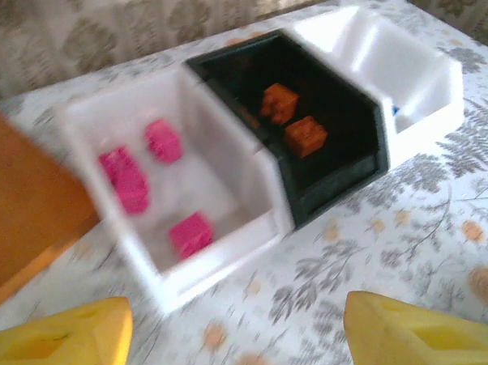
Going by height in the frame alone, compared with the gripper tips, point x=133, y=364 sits lower.
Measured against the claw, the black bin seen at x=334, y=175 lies right.
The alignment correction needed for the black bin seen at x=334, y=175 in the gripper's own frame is 0.086 m to the right and 0.032 m down.
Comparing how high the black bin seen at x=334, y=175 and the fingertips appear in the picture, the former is higher.
